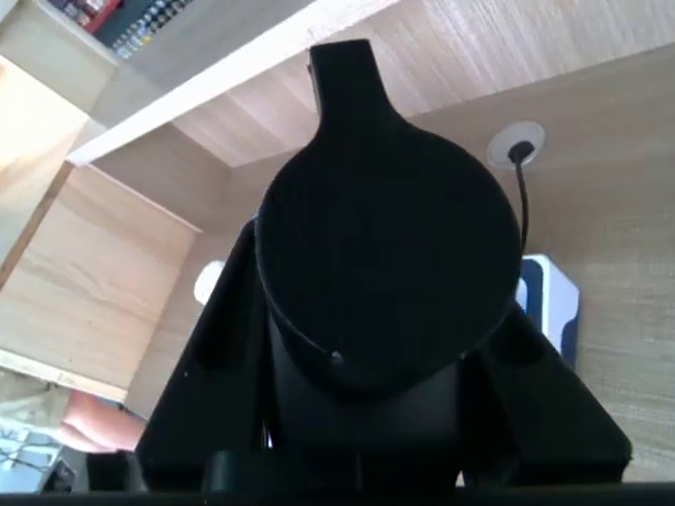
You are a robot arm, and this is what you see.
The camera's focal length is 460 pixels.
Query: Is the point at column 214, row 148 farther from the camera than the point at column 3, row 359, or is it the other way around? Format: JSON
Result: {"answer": "point at column 214, row 148"}
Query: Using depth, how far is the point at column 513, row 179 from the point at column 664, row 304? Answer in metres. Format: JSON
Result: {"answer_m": 0.172}
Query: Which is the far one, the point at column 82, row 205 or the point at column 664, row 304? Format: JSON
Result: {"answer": "point at column 82, row 205"}
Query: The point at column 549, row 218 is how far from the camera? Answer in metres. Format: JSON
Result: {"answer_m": 0.406}
